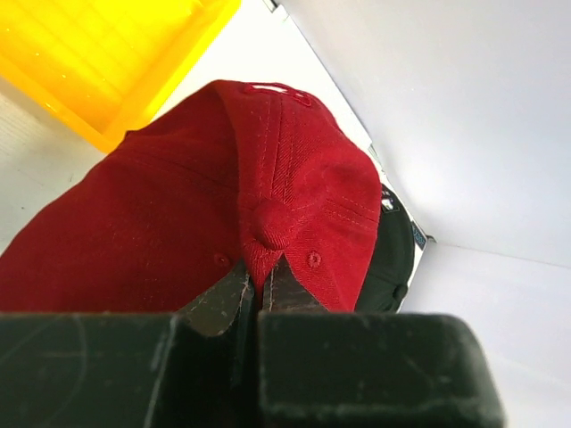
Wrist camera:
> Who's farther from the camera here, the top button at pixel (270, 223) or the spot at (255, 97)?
The spot at (255, 97)
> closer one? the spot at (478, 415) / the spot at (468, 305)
The spot at (478, 415)
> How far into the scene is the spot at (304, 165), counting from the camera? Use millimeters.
138 mm
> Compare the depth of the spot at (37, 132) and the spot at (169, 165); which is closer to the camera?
The spot at (169, 165)
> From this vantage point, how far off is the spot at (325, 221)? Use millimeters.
158 mm
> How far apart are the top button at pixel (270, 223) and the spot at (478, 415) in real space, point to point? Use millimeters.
91 mm
